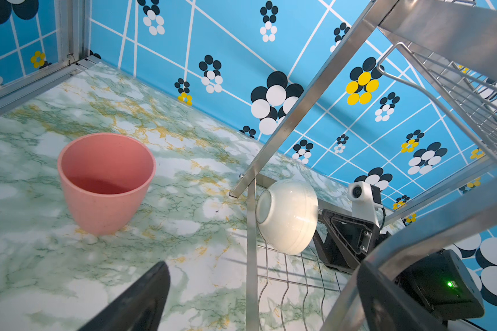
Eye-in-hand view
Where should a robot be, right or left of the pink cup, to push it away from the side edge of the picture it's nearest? left
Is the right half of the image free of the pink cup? yes
